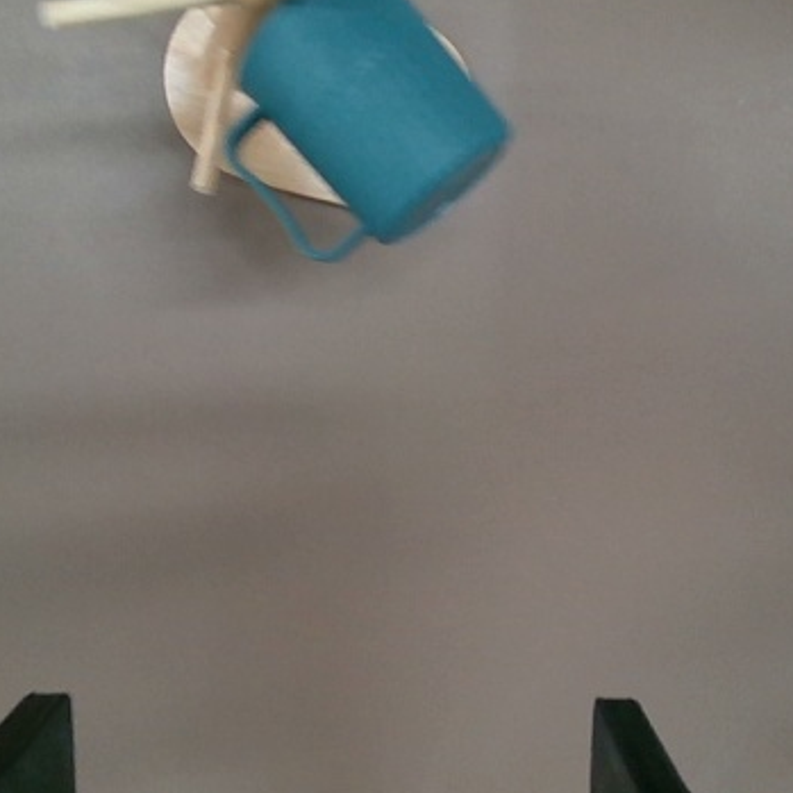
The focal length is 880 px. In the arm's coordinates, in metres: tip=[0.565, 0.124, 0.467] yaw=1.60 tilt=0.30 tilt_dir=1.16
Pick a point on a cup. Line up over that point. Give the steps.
Cup: at (348, 71)
Where the gripper would land: (196, 336)
Offset right in the image ≈ 0.055 m
Offset up in the image ≈ 0.143 m
Image right, in the arm's axes = (cos(yaw), sin(yaw)) = (cos(1.60), sin(1.60)) = (-0.029, 1.000)
Image up, in the arm's axes = (-sin(yaw), cos(yaw)) = (-1.000, -0.029)
Move = offset right × image right + offset up × image up = 0.055 × (-0.029, 1.000) + 0.143 × (-1.000, -0.029) = (-0.145, 0.051) m
New position = tip + move = (0.565, 0.124) + (-0.145, 0.051) = (0.420, 0.175) m
Distance to move = √((-0.145)² + 0.051²) = 0.154 m
Lined up before moving (within 0.02 m)? 0.154 ≥ 0.02, so no
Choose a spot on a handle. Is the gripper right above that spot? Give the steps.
Handle: at (241, 132)
Where the gripper would land: (196, 336)
Offset right in the image ≈ 0.023 m
Offset up in the image ≈ 0.126 m
Image right, in the arm's axes = (cos(yaw), sin(yaw)) = (cos(1.60), sin(1.60)) = (-0.029, 1.000)
Image up, in the arm's axes = (-sin(yaw), cos(yaw)) = (-1.000, -0.029)
Move = offset right × image right + offset up × image up = 0.023 × (-0.029, 1.000) + 0.126 × (-1.000, -0.029) = (-0.127, 0.019) m
New position = tip + move = (0.565, 0.124) + (-0.127, 0.019) = (0.438, 0.143) m
Distance to move = √((-0.127)² + 0.019²) = 0.128 m
Lined up (within 0.02 m)? 0.128 ≥ 0.02, so no
